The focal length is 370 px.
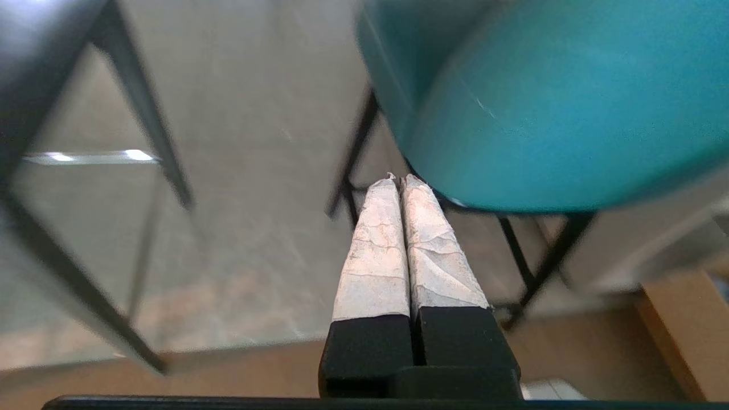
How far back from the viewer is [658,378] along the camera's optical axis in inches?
35.92

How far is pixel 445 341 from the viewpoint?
0.075 m

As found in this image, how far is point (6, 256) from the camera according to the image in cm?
35.2

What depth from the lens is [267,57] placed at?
139.9cm

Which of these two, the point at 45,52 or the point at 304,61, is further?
the point at 304,61

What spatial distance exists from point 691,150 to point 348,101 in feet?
3.678

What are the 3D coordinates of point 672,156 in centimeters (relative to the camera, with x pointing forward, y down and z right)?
(32.0, -4.6, 26.9)

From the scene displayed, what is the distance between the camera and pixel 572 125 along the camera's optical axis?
27.3cm

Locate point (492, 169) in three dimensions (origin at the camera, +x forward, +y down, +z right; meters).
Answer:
(0.345, -0.038, 0.119)

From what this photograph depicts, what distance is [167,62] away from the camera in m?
1.289

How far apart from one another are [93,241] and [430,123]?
89.3 cm

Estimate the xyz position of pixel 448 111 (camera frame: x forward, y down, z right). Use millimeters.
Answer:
(331, -88, 74)

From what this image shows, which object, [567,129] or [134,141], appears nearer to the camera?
[567,129]

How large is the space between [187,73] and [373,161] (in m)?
0.723

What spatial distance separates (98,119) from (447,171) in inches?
45.43

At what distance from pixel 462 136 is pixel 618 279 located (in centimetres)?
83.2

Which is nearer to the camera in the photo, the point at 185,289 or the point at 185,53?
the point at 185,289

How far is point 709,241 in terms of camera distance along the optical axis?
82.9cm

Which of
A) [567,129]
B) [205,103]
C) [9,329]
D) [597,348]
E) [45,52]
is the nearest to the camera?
[567,129]

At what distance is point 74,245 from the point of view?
2.841 feet

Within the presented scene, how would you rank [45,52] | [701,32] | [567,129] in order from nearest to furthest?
[701,32]
[567,129]
[45,52]

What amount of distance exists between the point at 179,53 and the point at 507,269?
132.8 cm

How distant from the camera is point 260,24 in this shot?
4.974 feet
